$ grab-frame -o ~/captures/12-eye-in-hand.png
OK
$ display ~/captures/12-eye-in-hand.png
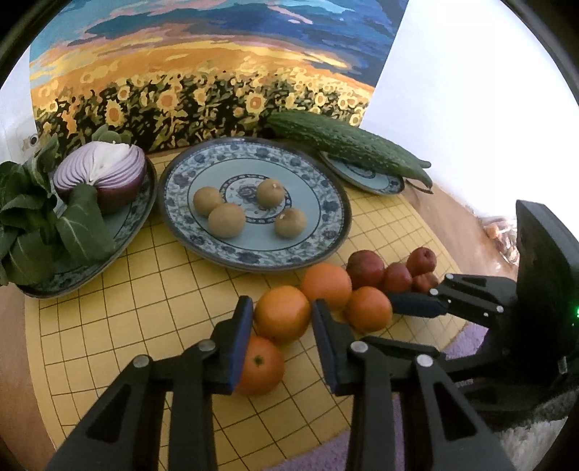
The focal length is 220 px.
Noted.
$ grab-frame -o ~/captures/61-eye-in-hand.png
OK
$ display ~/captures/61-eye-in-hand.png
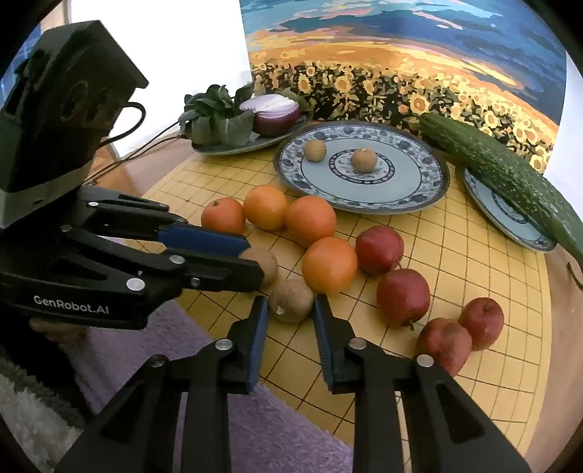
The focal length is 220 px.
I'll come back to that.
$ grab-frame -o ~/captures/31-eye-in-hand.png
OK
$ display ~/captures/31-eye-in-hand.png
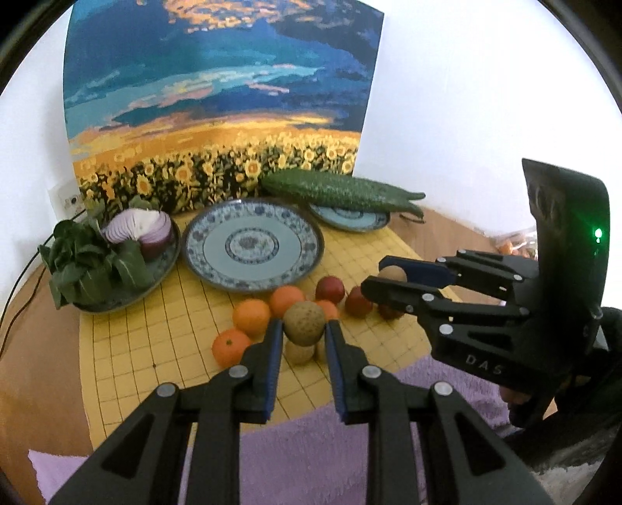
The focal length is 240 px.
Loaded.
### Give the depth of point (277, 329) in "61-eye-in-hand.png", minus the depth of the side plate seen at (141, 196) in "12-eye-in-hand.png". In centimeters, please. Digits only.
-4

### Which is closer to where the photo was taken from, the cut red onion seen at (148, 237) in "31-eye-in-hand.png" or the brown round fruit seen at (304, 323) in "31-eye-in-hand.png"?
brown round fruit

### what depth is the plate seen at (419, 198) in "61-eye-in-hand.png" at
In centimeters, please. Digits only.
16

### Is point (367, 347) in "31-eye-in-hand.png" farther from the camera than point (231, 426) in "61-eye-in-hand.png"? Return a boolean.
true

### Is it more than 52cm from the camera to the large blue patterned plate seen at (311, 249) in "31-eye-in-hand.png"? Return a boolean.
false

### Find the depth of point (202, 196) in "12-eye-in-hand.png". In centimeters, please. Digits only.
16

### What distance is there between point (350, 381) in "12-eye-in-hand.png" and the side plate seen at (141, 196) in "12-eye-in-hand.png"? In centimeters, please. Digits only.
19

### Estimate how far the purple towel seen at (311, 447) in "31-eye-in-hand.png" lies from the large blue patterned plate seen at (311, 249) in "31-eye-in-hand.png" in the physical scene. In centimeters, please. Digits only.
22

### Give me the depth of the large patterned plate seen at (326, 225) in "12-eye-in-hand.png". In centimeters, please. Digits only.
19

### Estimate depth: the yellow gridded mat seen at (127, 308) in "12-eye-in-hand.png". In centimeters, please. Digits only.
12

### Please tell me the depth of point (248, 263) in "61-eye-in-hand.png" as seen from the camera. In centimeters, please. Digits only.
12

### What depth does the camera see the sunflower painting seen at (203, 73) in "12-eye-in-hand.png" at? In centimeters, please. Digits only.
17

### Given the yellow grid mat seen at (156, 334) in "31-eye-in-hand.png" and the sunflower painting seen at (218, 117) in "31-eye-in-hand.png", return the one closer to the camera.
yellow grid mat

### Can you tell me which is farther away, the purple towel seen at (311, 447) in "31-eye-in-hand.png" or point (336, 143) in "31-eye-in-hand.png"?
point (336, 143) in "31-eye-in-hand.png"

